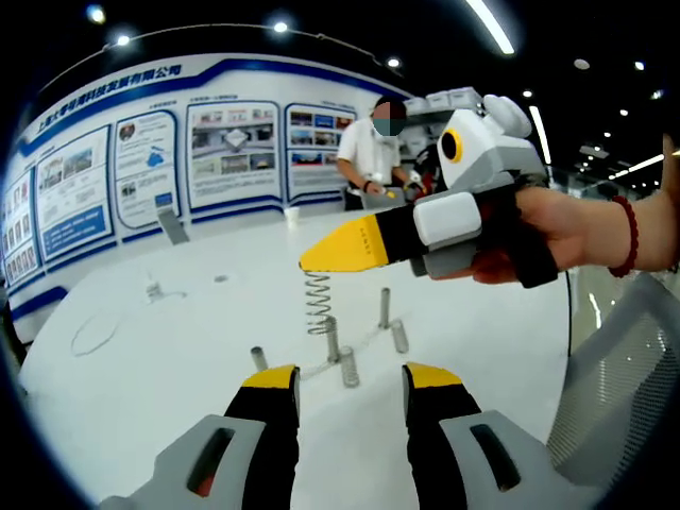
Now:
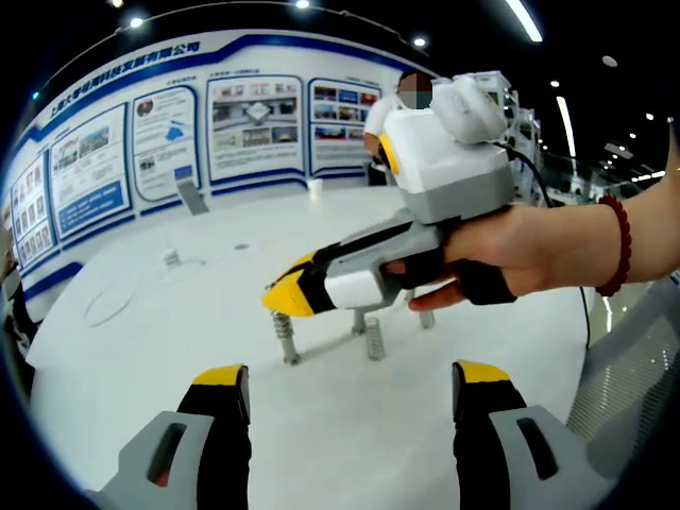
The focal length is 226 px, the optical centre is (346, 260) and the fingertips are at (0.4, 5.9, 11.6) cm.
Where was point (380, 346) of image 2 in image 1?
[355, 373]
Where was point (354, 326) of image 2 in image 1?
[329, 356]
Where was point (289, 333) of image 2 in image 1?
[266, 365]
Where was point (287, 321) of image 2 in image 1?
[263, 355]
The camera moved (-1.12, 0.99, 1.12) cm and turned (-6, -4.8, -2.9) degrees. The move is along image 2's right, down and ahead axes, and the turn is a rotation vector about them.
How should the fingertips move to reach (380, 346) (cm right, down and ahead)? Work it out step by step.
In image 1: (355, 373)
Lens distortion: too large to triangulate
Estimated depth ~ 21.6 cm
Right of the camera ~ 3.5 cm
Down from the camera ~ 8.7 cm
From the fingertips = (right, down, depth) - fingertips = (3.5, 8.7, 21.6) - (0.4, 5.9, 11.6) = (3.1, 2.8, 10.0) cm
Between the fingers? no
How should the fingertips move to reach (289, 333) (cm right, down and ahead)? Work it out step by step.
In image 1: (266, 365)
Lens distortion: too large to triangulate
Estimated depth ~ 18.1 cm
Right of the camera ~ -4.8 cm
Down from the camera ~ 6.2 cm
From the fingertips = (right, down, depth) - fingertips = (-4.8, 6.2, 18.1) - (0.4, 5.9, 11.6) = (-5.2, 0.3, 6.5) cm
Between the fingers? no
